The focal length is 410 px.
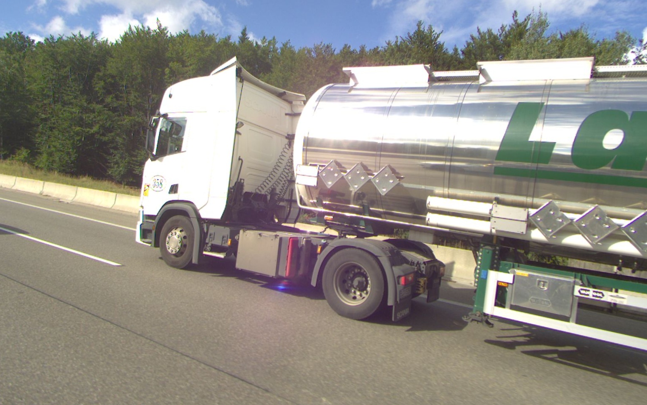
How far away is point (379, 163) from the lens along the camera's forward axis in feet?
19.5

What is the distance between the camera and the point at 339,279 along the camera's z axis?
6594 millimetres

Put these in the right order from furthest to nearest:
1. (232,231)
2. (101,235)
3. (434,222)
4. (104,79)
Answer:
(104,79)
(101,235)
(232,231)
(434,222)

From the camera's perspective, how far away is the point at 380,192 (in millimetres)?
6090

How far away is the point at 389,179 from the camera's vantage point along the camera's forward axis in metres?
5.91

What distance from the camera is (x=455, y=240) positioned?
6.21 m

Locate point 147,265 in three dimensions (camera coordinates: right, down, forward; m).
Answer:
(-3.33, 1.14, 7.72)

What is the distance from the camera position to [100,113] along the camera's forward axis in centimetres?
5751

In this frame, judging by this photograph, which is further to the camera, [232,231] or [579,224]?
[232,231]

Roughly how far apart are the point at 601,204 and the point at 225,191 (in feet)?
17.9

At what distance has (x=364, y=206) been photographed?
21.3 feet

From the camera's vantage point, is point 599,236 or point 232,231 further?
point 232,231

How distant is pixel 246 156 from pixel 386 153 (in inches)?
98.9

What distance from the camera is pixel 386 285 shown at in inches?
230

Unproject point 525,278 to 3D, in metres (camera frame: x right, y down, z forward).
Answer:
(2.52, 0.91, 5.26)

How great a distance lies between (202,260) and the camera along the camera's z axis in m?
7.41

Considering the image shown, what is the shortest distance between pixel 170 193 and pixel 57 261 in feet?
7.22

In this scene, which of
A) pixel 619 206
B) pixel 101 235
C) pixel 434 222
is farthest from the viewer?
pixel 101 235

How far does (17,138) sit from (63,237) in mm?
71118

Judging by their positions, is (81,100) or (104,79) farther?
(81,100)

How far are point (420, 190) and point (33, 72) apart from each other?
78.6 metres

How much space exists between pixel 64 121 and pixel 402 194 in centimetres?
6937

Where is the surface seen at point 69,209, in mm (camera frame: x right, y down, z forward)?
(-10974, 280, 17541)
